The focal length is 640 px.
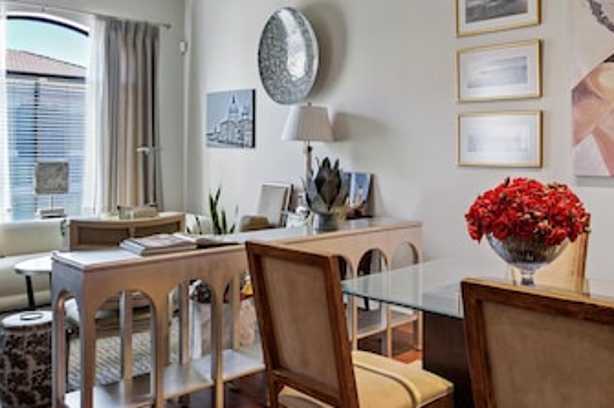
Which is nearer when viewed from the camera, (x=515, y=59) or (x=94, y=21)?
(x=515, y=59)

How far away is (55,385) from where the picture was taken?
2.86 metres

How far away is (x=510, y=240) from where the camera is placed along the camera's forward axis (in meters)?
2.22

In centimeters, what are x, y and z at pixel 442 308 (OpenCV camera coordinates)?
(47, 36, 220)

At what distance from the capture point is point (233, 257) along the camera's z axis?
3.15 meters

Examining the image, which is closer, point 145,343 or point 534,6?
point 534,6

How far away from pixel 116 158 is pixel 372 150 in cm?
291

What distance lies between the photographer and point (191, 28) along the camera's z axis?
22.3 feet

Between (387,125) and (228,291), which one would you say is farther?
(387,125)

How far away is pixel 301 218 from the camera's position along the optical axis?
468 centimetres

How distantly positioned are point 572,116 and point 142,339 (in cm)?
309

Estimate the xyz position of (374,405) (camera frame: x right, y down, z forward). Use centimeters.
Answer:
(22, 64, 209)

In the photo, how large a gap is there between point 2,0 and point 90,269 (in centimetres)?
409

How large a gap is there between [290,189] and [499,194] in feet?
10.7

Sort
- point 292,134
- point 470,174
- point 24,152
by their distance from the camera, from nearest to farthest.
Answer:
point 470,174
point 292,134
point 24,152

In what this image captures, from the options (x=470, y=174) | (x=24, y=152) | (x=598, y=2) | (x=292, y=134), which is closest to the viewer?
(x=598, y=2)

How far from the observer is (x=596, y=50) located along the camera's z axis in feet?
10.6

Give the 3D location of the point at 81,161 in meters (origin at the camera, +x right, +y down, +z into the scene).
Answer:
(-2.16, -0.43, 6.42)

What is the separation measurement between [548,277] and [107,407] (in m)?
1.98

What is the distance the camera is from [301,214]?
4.74 meters

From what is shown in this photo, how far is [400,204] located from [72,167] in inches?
136

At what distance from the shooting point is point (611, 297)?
7.77 feet

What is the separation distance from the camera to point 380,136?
4.68 m
